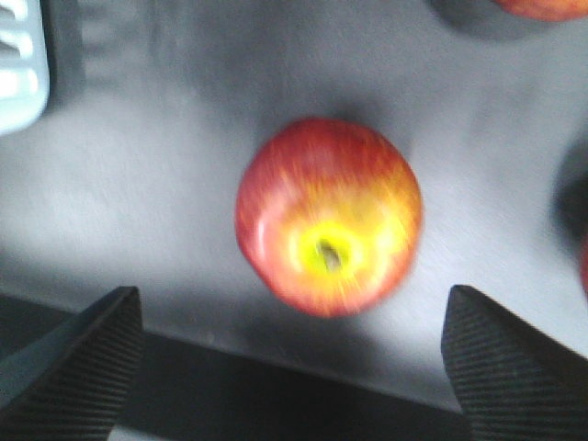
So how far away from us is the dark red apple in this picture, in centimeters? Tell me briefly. Looks like 14.6 cm.
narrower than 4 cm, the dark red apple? No
